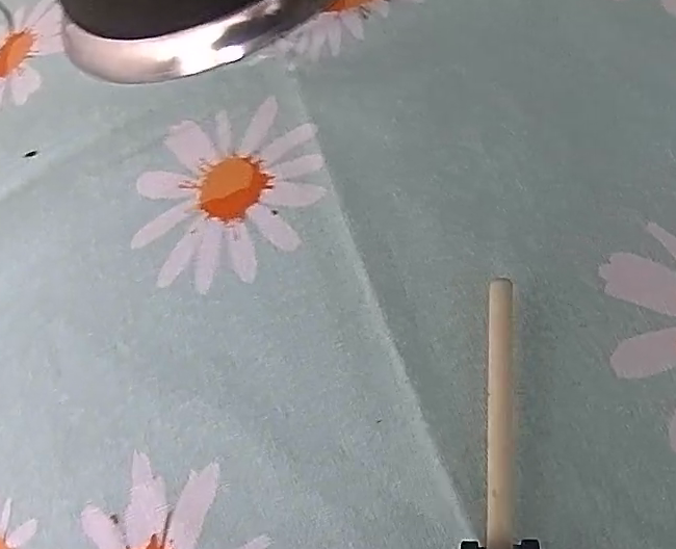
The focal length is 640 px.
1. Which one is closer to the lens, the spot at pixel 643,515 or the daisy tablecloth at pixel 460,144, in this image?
The spot at pixel 643,515
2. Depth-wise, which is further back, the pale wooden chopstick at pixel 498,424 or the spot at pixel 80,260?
The spot at pixel 80,260
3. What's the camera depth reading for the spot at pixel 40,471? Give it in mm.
152 mm
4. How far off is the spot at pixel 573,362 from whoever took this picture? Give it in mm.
133 mm
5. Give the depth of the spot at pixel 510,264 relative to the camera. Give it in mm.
145 mm
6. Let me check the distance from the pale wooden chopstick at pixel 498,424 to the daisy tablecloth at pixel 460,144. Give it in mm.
72 mm
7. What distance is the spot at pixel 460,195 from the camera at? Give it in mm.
154 mm
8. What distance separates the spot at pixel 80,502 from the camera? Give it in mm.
146 mm
